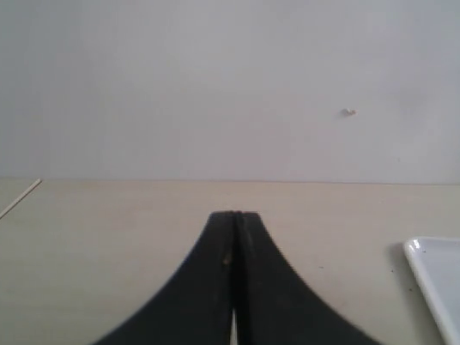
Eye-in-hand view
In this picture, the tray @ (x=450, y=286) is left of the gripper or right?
Right, that's it.
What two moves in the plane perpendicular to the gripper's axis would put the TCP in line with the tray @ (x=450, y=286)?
Shift 0.233 metres to the right and 0.249 metres down.
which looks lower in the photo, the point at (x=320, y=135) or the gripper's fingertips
In the photo, the gripper's fingertips appear lower than the point at (x=320, y=135).
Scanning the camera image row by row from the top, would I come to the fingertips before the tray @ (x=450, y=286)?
Yes.
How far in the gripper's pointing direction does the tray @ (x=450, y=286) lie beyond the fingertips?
That'd be 0.273 metres.
